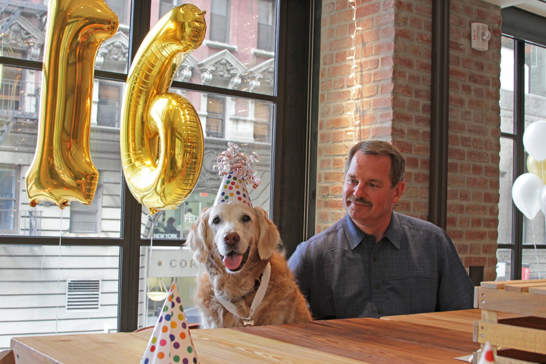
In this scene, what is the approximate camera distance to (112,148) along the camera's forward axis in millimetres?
2986

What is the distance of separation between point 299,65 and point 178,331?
10.2 ft

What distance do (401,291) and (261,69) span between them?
183 centimetres

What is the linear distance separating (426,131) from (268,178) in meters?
0.99

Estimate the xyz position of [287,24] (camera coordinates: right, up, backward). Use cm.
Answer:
(9, 101, -356)

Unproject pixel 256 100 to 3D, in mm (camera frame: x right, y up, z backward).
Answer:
(-103, 502, -3446)

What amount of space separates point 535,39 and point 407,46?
6.74 ft

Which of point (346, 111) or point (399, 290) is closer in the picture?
point (399, 290)

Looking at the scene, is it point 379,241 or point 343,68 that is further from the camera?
point 343,68

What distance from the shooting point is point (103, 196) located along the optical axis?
2.95 meters

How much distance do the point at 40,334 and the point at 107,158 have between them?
3.11 ft

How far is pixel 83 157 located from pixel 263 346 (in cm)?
67

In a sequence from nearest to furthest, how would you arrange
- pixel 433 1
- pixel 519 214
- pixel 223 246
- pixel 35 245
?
pixel 223 246, pixel 35 245, pixel 433 1, pixel 519 214

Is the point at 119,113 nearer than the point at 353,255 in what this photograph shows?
No

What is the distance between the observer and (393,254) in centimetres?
220

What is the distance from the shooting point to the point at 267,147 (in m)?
3.50

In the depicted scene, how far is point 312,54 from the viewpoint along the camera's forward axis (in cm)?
361

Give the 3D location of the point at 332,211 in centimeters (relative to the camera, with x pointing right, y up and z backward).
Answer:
(36, -18, -338)

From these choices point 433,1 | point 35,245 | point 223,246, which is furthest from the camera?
point 433,1

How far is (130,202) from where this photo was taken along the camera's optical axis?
2.98 m

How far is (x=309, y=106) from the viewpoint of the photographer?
11.8 feet

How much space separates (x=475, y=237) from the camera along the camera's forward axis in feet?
11.5

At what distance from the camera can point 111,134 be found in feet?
9.75
